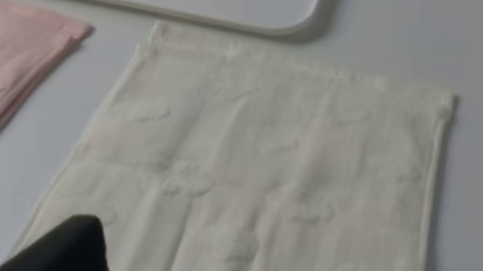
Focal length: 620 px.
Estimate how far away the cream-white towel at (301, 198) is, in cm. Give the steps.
Actual span ≈ 24.4 cm
Edge pixels: (71, 158), (427, 220)
Apparent span = √((427 - 71)² + (220 - 158)²) = 361 px
Depth = focal length · actual span / apparent span = 620 · 24.4 / 361 = 41.9 cm
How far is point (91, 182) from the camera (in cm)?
41.4
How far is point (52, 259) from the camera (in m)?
0.10
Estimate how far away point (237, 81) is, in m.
0.48
